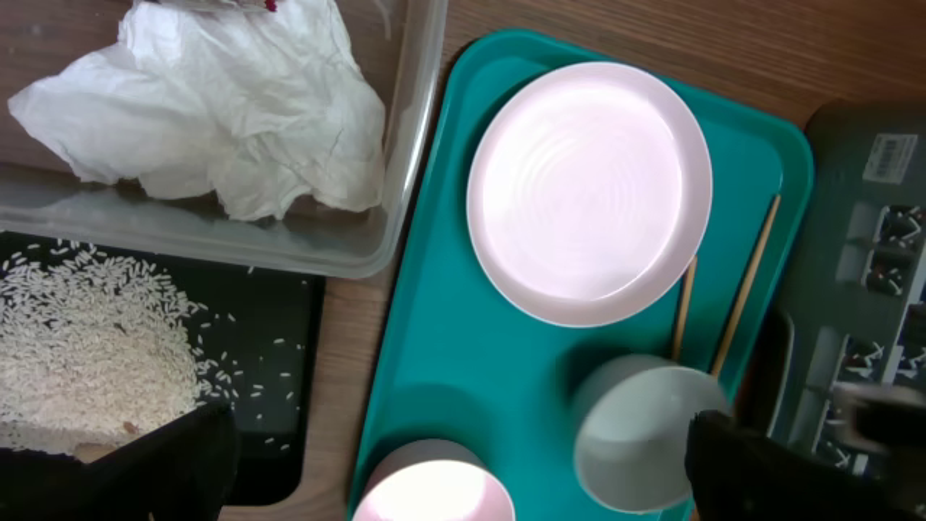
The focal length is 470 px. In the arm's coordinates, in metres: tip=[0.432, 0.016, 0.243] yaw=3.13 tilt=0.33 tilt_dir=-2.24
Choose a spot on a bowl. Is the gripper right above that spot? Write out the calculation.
Bowl: pixel (641, 397)
Going straight down, the gripper lands at: (391, 243)
Error right in the picture ≈ 0.184 m
Error up in the picture ≈ -0.115 m
Picture right, in the arm's axes = (cos(yaw), sin(yaw)) = (cos(3.13), sin(3.13)) = (-1.000, 0.012)
Picture up, in the arm's axes = (-sin(yaw), cos(yaw)) = (-0.012, -1.000)
Move = error right × picture right + error up × picture up = 0.184 × (-1.000, 0.012) + (-0.115) × (-0.012, -1.000) = (-0.183, 0.117) m
Target = tip + move = (0.432, 0.016) + (-0.183, 0.117) = (0.249, 0.133) m
Length of the move = √((-0.183)² + 0.117²) = 0.217 m
Lined up (within 0.02 m)? 0.217 ≥ 0.02, so no
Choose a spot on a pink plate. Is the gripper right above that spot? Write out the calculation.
Pink plate: pixel (589, 194)
Going straight down, the gripper lands at: (391, 243)
Error right in the picture ≈ 0.145 m
Error up in the picture ≈ 0.036 m
Picture right, in the arm's axes = (cos(yaw), sin(yaw)) = (cos(3.13), sin(3.13)) = (-1.000, 0.012)
Picture up, in the arm's axes = (-sin(yaw), cos(yaw)) = (-0.012, -1.000)
Move = error right × picture right + error up × picture up = 0.145 × (-1.000, 0.012) + 0.036 × (-0.012, -1.000) = (-0.145, -0.034) m
Target = tip + move = (0.432, 0.016) + (-0.145, -0.034) = (0.287, -0.018) m
Length of the move = √((-0.145)² + (-0.034)²) = 0.149 m
Lined up (within 0.02 m)? 0.149 ≥ 0.02, so no
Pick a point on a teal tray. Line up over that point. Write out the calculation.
Teal tray: pixel (483, 368)
Going straight down, the gripper lands at: (391, 243)
Error right in the picture ≈ 0.070 m
Error up in the picture ≈ -0.099 m
Picture right, in the arm's axes = (cos(yaw), sin(yaw)) = (cos(3.13), sin(3.13)) = (-1.000, 0.012)
Picture up, in the arm's axes = (-sin(yaw), cos(yaw)) = (-0.012, -1.000)
Move = error right × picture right + error up × picture up = 0.070 × (-1.000, 0.012) + (-0.099) × (-0.012, -1.000) = (-0.069, 0.100) m
Target = tip + move = (0.432, 0.016) + (-0.069, 0.100) = (0.363, 0.116) m
Length of the move = √((-0.069)² + 0.100²) = 0.121 m
Lined up before moving (within 0.02 m)? 0.121 ≥ 0.02, so no
